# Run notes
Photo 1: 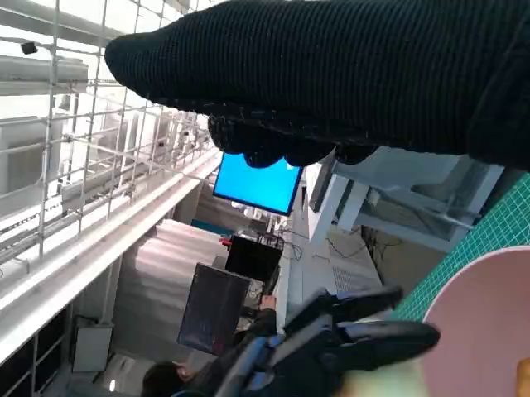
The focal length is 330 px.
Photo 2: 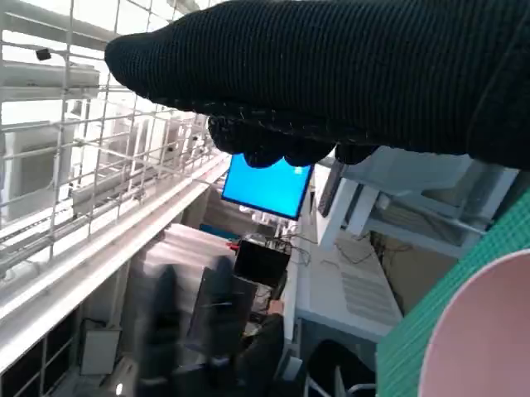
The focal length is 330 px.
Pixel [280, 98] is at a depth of 6.8 cm.
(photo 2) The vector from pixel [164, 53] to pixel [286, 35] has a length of 2.8 cm.
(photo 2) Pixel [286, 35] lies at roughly 6.4 cm from the camera.
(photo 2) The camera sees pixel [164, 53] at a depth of 7.4 cm.
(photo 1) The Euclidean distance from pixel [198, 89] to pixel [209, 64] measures 0.6 cm.
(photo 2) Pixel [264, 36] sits 6.5 cm from the camera.
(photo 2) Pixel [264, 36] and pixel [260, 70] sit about 0.6 cm from each other.
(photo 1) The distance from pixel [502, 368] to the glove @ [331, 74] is 30.2 cm.
